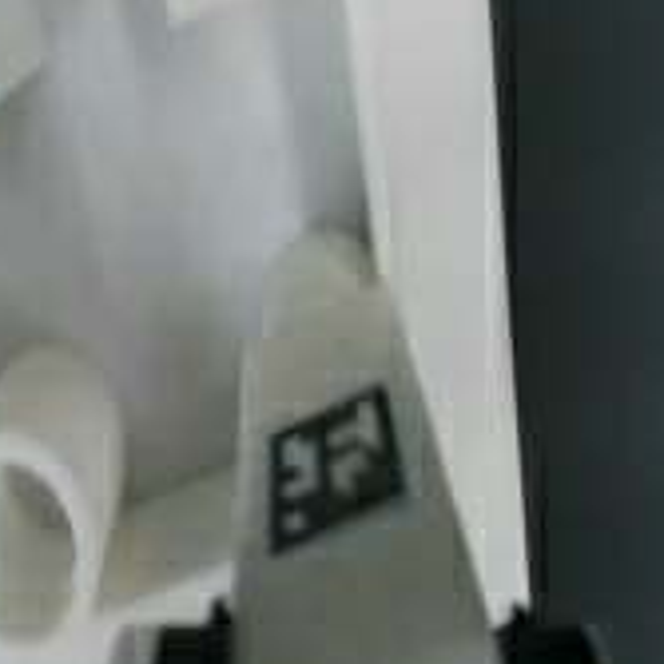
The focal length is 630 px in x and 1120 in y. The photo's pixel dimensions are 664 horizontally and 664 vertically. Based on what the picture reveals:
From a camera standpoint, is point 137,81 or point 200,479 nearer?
point 137,81

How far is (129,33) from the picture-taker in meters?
0.137

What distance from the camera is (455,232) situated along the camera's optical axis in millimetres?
122

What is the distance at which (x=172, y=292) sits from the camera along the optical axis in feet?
0.494

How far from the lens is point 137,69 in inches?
5.47

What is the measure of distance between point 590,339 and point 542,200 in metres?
0.026

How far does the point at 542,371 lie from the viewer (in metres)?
0.162

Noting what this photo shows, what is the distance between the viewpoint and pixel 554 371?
0.533 feet

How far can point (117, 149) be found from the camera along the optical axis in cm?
14.3

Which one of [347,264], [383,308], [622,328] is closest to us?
[383,308]

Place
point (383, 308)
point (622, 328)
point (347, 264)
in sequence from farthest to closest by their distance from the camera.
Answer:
1. point (622, 328)
2. point (347, 264)
3. point (383, 308)

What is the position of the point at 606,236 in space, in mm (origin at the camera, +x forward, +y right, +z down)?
(155, 68, -13)

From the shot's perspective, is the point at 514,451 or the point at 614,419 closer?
the point at 514,451

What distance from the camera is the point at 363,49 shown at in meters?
0.115

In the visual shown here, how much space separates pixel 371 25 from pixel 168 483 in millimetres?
87

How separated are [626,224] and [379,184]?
72 mm

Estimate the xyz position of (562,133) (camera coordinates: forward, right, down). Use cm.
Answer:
(14.9, 5.4, -2.6)

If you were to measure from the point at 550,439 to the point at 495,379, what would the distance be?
0.046 m

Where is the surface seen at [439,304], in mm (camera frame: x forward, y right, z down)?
(125, 21, -3)

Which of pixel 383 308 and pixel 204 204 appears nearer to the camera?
pixel 383 308

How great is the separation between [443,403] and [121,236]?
0.253 feet

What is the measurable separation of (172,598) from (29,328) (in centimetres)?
5.1

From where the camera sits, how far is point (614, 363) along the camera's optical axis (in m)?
0.163
